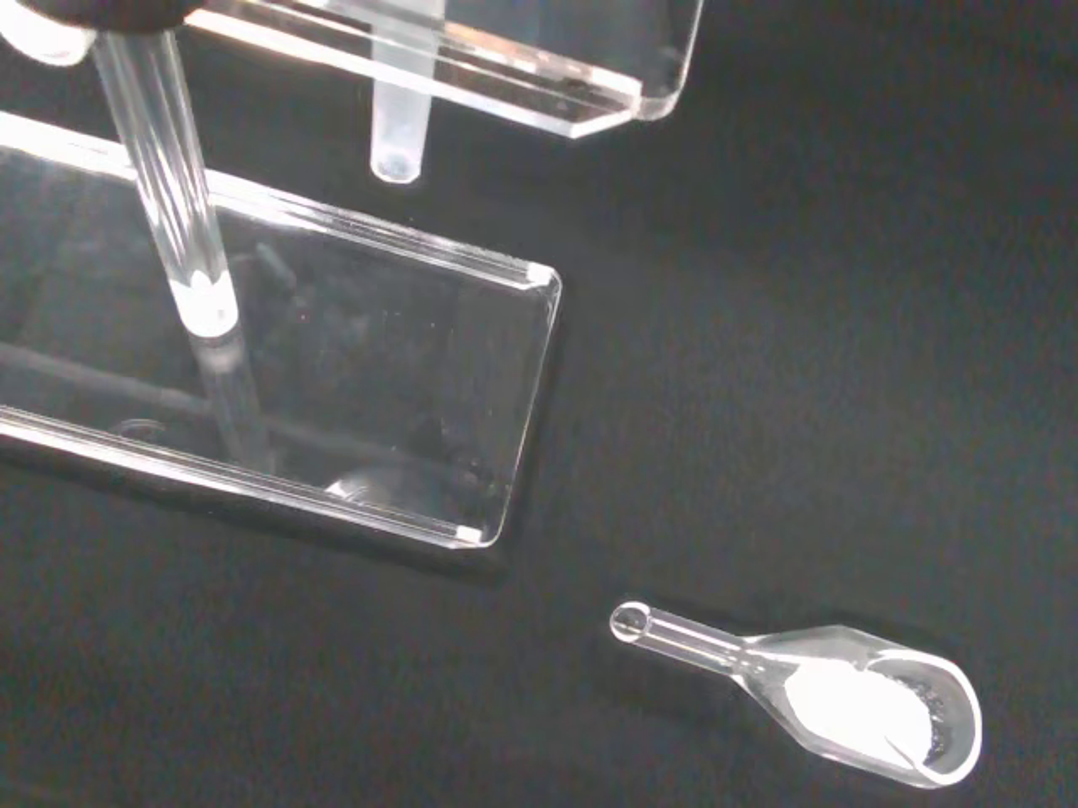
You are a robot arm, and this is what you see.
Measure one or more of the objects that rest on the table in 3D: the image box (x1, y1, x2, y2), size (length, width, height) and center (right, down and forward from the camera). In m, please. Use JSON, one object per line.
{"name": "glass weighing funnel", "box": [610, 601, 982, 788], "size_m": [0.104, 0.033, 0.020], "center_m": [0.072, 0.077, 0.288]}

